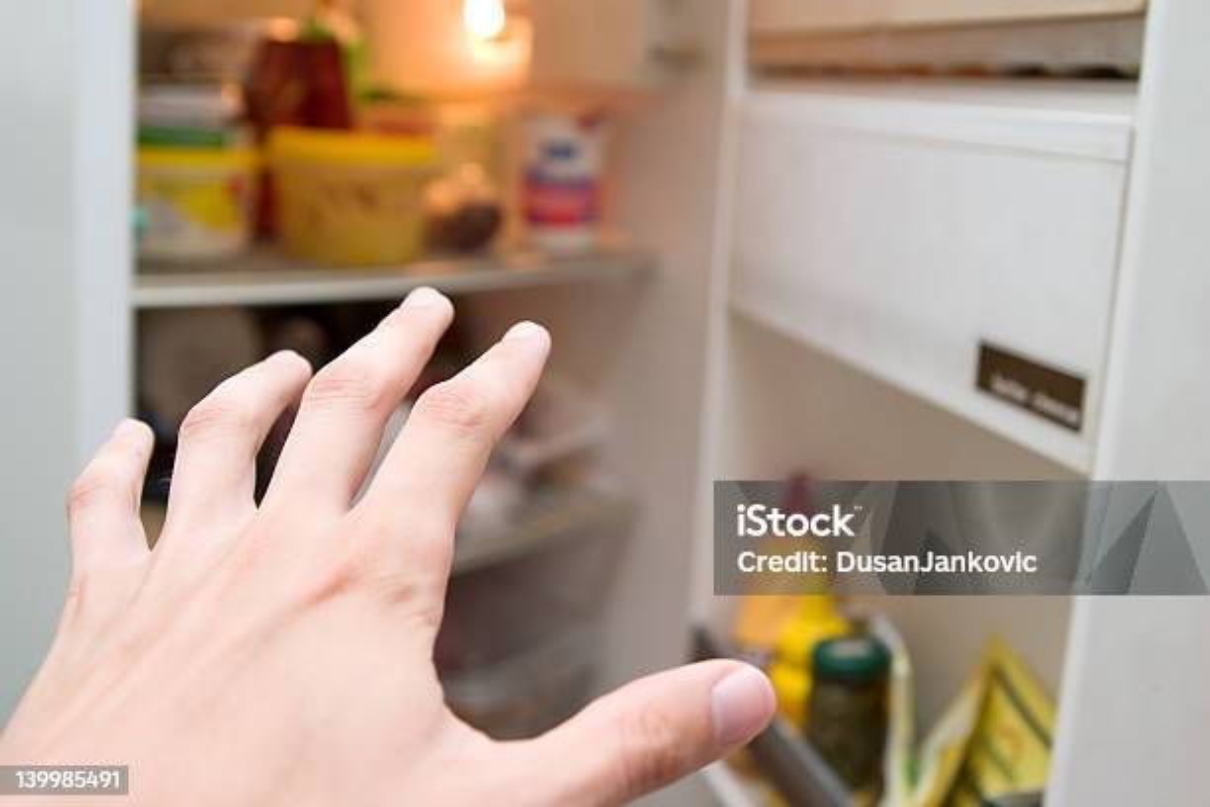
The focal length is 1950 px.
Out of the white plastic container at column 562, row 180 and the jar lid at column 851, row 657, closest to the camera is the jar lid.
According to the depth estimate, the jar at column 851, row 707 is 5 ft from the camera.
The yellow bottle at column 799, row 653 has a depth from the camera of 5 ft.
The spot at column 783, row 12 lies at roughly 5 ft from the camera.
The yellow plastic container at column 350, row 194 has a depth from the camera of 6 ft.
